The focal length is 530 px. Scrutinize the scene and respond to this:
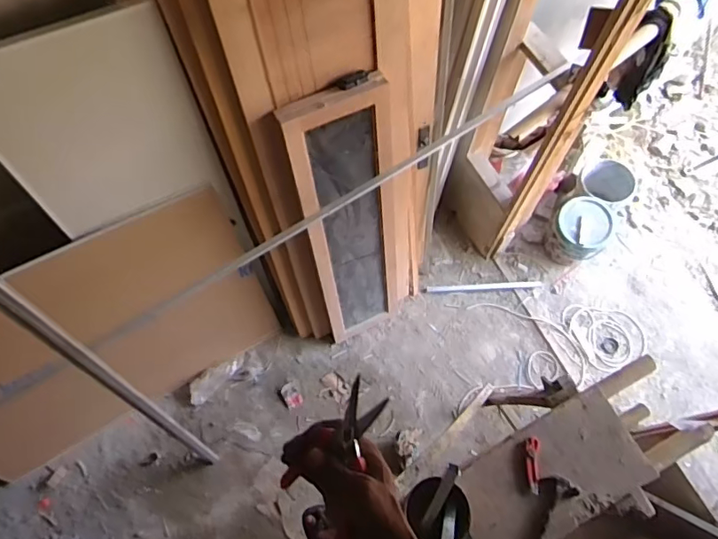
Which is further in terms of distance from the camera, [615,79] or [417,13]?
[615,79]

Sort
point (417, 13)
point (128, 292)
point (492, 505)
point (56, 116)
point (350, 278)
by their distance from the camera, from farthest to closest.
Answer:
point (350, 278)
point (128, 292)
point (417, 13)
point (56, 116)
point (492, 505)

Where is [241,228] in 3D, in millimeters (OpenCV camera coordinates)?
(-501, -176, 2244)

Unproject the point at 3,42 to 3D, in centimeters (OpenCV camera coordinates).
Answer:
(-96.8, -61.9, 143.1)

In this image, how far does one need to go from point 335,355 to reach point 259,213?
1132 mm

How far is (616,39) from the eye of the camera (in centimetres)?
165.5

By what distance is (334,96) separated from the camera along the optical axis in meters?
1.760

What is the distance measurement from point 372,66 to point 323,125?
0.851ft

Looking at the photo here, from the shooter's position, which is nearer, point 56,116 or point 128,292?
point 56,116

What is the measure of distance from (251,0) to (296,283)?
1.329 metres

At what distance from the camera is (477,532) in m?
1.463

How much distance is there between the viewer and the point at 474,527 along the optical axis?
147.6 centimetres

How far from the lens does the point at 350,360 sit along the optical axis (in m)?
2.943

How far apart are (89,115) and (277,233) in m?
0.784

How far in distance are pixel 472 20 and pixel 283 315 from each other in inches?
65.68

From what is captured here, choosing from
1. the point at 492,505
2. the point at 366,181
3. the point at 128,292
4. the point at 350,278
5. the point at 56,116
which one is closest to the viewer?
the point at 492,505

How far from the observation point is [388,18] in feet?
5.563

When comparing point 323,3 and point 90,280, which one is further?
point 90,280

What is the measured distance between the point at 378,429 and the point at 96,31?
2.110 metres

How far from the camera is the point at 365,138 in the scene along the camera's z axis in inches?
75.96

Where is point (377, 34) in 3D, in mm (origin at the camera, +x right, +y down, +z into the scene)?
(59, -767, 1714)

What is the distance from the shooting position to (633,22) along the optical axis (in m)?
1.600

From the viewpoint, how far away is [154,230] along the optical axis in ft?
6.983
